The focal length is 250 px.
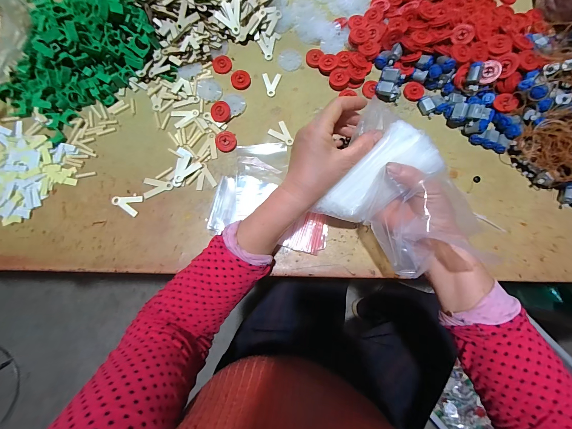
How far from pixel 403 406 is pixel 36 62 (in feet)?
2.740

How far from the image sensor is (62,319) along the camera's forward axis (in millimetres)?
1070

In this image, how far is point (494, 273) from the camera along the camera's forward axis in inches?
14.17

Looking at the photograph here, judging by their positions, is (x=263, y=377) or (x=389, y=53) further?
(x=389, y=53)

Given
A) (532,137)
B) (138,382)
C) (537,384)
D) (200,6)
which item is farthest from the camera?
(200,6)

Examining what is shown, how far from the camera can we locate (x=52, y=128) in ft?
1.287

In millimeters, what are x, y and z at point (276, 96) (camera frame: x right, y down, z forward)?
(-17, -198, 418)

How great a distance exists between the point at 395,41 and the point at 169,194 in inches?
17.24

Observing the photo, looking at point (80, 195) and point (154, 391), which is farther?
point (80, 195)

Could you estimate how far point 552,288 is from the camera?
2.151ft

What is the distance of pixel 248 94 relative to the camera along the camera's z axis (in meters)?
0.419

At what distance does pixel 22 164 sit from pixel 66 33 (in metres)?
0.206

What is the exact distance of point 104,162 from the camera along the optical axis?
391 millimetres

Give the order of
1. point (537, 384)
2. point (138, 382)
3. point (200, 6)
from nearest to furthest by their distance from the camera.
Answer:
point (138, 382)
point (537, 384)
point (200, 6)

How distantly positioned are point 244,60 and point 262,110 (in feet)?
0.329

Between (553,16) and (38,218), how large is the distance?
0.920m

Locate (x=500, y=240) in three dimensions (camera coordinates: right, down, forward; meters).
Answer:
(0.322, 0.039, 0.372)

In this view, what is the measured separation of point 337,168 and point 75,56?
43.8 cm

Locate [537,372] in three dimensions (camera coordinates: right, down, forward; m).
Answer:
(0.238, 0.149, 0.235)

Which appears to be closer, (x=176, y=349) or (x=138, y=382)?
(x=138, y=382)

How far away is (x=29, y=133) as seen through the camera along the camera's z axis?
39.0cm

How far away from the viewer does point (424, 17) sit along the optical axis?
16.02 inches

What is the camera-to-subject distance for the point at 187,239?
1.211 feet
